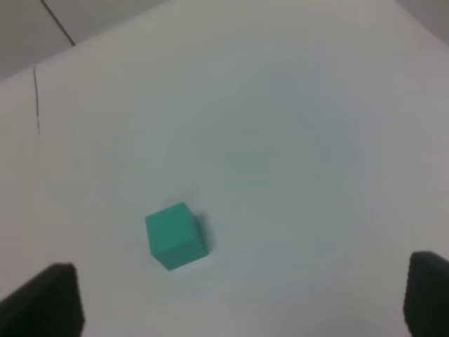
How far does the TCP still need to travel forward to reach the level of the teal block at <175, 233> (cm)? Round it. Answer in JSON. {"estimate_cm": 23}
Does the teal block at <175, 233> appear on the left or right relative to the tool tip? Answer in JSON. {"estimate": "left"}
